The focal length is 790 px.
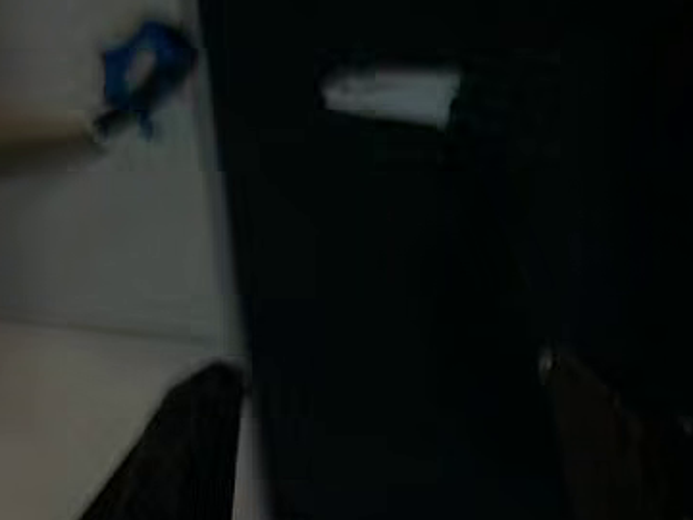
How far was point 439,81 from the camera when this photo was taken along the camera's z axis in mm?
368

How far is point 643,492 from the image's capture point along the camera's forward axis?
8.0cm

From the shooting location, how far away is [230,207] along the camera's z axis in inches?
17.20

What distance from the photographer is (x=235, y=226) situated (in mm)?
441

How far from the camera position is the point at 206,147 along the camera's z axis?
1.400ft

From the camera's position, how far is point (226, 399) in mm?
98

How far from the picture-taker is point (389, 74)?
1.223 feet
